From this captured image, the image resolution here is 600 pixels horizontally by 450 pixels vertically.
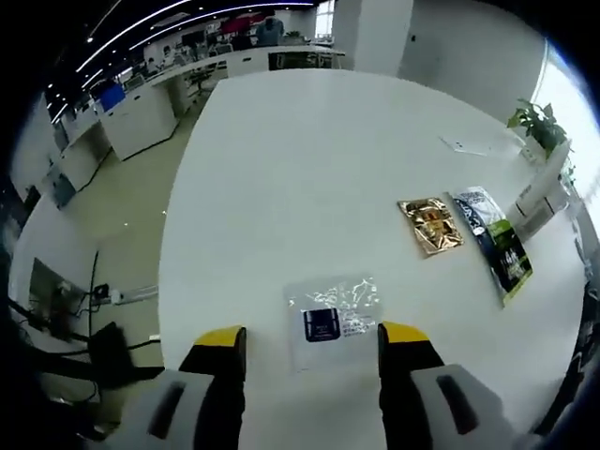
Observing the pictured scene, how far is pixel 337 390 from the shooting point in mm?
96

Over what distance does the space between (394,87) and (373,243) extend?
61.3 centimetres

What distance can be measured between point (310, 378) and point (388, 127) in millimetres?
337

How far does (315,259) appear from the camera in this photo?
14.4cm

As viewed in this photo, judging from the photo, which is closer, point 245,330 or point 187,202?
point 245,330

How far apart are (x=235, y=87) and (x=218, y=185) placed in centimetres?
40.1

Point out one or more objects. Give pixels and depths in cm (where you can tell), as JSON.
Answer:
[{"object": "dark blue label", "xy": [333, 321], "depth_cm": 12.1}, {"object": "potted plant", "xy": [537, 124]}, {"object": "white table", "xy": [309, 159], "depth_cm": 20.4}, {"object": "gold foil sachet", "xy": [430, 225], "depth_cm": 16.6}]

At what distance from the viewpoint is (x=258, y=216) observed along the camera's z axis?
6.36 inches

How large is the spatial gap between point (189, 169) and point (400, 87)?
68.9 cm

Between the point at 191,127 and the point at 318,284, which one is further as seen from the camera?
the point at 191,127

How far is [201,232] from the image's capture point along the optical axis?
5.90 inches

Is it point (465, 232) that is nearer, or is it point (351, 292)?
point (351, 292)

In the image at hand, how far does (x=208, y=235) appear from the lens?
14.9 centimetres

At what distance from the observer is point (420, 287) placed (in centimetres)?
13.5

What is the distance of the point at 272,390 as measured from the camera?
0.095 meters

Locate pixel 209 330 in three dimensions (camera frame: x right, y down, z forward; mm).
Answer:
(-67, 63, 111)

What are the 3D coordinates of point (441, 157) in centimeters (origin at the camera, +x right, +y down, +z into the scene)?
(20.5, -12.4, 23.9)

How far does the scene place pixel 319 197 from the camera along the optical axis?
17.6 cm
